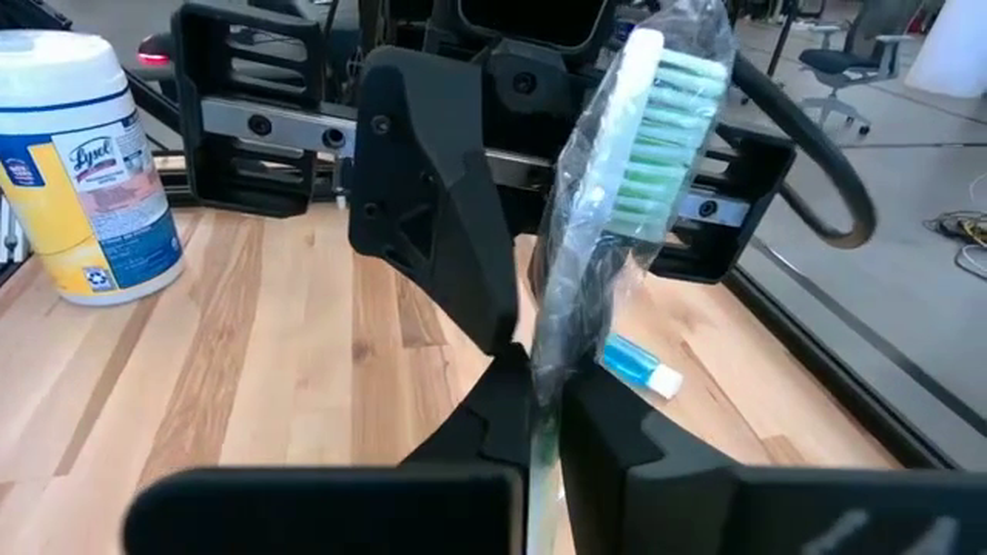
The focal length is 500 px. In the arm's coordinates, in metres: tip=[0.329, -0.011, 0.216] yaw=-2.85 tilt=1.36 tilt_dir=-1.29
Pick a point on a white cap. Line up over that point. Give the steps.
White cap: pixel (59, 67)
Spot straight below the gripper: (542, 365)
Gap right in the image: about -0.327 m
Gap up in the image: about 0.303 m
Image right, in the arm's axes = (cos(yaw), sin(yaw)) = (cos(-2.85), sin(-2.85)) = (-0.958, -0.287)
Image up, in the arm's axes = (-sin(yaw), cos(yaw)) = (0.287, -0.958)
Move = gap right * image right + gap up * image up = -0.327 * (-0.958, -0.287) + 0.303 * (0.287, -0.958) = (0.400, -0.196) m
New position = tip + move = (0.329, -0.011) + (0.400, -0.196) = (0.729, -0.207) m
Length of the move = sqrt(0.400^2 + (-0.196)^2) = 0.445 m
Already lined up (within 0.02 m)? 0.445 >= 0.02, so no
